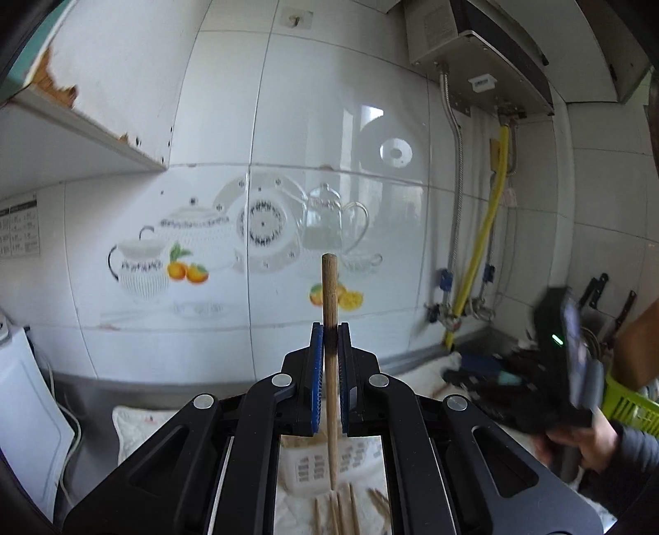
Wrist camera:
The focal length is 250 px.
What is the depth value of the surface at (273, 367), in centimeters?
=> About 41.7 cm from the camera.
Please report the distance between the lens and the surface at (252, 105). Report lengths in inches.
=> 12.2 in from the camera.
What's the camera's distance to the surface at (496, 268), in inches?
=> Approximately 23.7 in.
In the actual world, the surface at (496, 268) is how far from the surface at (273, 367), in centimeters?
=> Around 61.7 cm.
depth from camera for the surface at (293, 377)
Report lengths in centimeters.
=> The depth is 8.0 cm.
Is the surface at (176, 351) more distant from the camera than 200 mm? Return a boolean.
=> True
